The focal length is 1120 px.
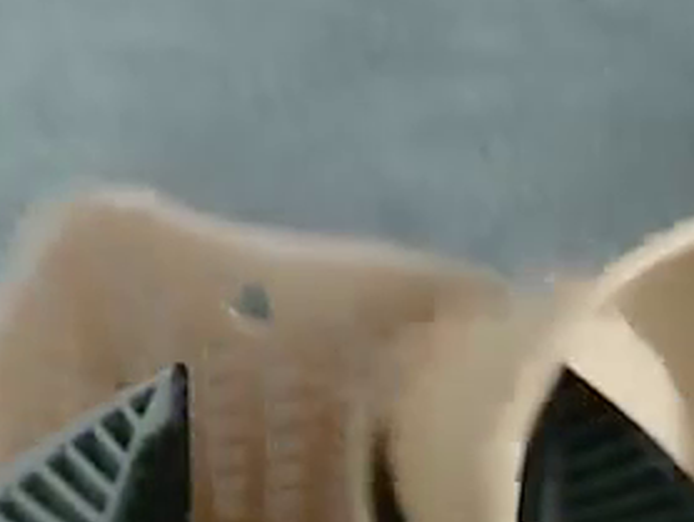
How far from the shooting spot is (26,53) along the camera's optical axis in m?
0.457

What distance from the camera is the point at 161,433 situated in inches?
4.60

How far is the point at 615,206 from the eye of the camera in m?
0.428

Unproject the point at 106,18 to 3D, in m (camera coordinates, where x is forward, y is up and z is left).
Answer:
(0.468, 0.102, 0.102)

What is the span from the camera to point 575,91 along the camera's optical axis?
460 millimetres

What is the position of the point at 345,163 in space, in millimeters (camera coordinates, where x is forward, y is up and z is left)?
(434, 38, 0)

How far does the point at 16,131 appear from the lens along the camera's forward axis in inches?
17.19

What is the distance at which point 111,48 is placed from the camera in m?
0.461

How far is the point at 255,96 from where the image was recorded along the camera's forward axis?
450 mm

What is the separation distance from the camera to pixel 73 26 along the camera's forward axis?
46.6 cm

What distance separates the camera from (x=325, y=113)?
0.447 meters
